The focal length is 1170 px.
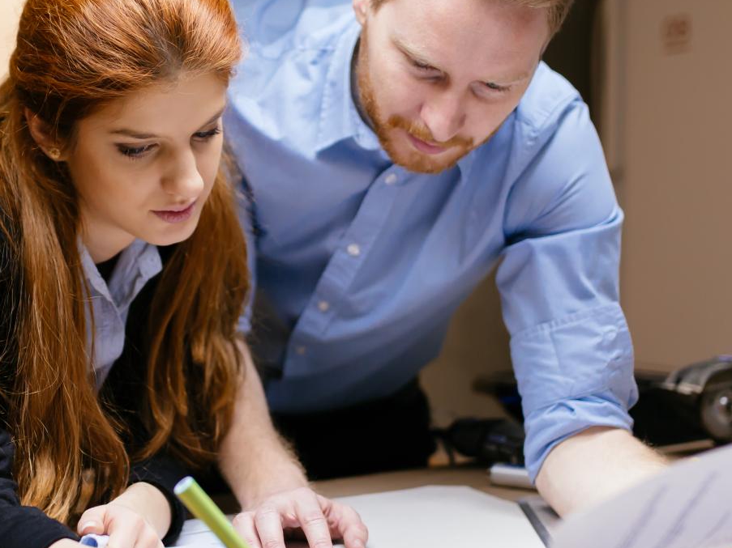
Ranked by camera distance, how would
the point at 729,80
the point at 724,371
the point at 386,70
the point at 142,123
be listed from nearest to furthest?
the point at 142,123 < the point at 386,70 < the point at 724,371 < the point at 729,80

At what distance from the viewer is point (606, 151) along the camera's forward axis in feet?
12.9

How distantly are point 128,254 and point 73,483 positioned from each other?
0.26 m

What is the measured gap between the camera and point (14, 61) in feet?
3.72

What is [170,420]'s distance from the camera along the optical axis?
48.4 inches

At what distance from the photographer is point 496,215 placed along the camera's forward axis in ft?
4.68

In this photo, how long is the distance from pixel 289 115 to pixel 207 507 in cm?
80

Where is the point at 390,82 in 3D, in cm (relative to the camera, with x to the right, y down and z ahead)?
(3, -21, 133)

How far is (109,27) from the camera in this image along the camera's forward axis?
3.44ft

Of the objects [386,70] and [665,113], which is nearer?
[386,70]

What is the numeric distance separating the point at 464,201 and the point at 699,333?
7.72 feet

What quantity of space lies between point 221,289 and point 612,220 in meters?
0.46

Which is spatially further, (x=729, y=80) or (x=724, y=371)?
(x=729, y=80)

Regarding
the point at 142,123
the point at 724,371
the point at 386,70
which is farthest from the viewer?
the point at 724,371

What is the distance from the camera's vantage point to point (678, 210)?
3664 millimetres

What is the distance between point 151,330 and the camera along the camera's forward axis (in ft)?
4.05

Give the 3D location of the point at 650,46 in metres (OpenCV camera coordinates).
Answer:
(0.86, -0.69, 3.70)

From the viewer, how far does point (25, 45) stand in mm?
1100

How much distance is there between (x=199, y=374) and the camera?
4.23 ft

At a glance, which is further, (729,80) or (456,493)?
(729,80)

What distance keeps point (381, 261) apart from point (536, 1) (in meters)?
0.40

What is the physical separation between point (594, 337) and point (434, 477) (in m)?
0.28

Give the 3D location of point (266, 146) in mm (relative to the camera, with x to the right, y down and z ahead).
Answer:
(-127, -162, 1481)
